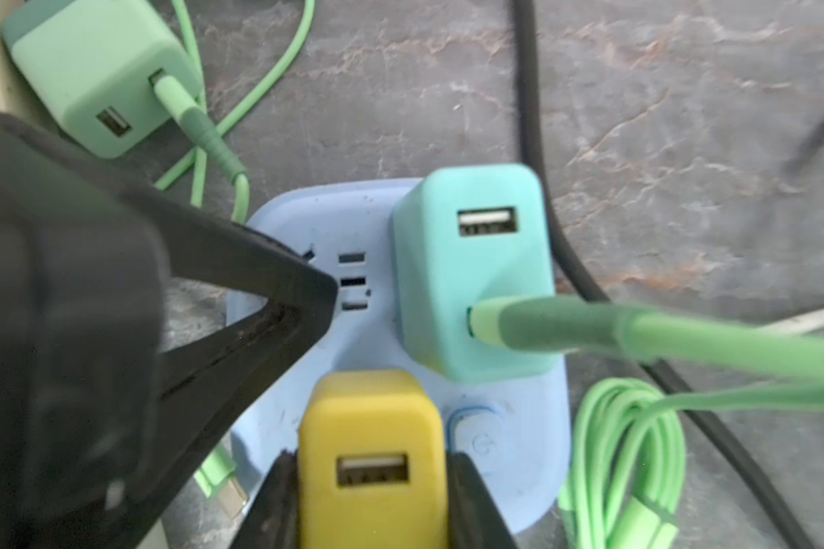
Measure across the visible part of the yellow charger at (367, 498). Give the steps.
Real size ≈ 2.4 cm
Opposite edges: (299, 499), (447, 498)
Apparent size = √((447 - 299)² + (499 - 498)²) = 148 px
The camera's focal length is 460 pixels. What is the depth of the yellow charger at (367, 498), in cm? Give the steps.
Distance from the camera = focal length × real size / apparent size = 460 × 2.4 / 148 = 7.5 cm
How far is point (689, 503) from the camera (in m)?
0.163
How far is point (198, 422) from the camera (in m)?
0.089
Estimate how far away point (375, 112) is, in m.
0.173
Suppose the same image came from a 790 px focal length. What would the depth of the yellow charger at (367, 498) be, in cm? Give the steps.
Distance from the camera = focal length × real size / apparent size = 790 × 2.4 / 148 = 12.8 cm
